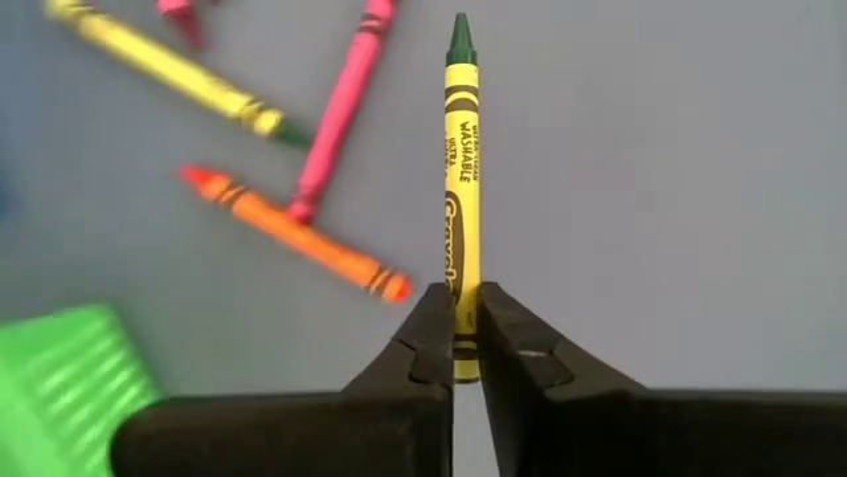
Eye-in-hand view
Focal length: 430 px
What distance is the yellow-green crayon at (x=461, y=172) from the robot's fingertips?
3.5 cm
